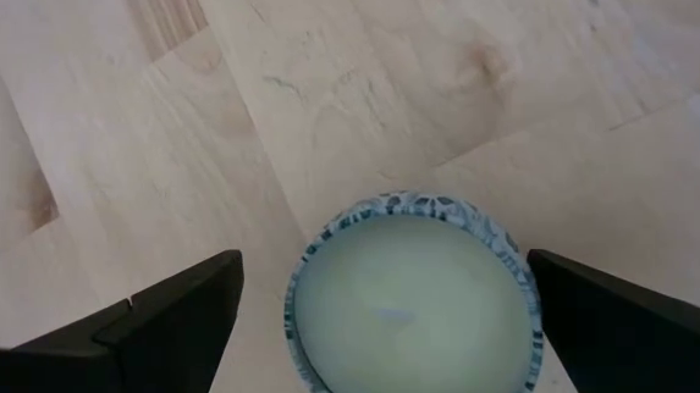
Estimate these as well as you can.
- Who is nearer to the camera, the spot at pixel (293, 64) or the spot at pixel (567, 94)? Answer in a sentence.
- The spot at pixel (567, 94) is nearer.
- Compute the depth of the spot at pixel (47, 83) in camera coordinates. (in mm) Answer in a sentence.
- That's 158mm.
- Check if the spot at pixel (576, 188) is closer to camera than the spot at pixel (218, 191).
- Yes
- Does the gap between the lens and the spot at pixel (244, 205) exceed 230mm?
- No
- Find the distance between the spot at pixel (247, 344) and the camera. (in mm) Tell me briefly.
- About 145mm from the camera.
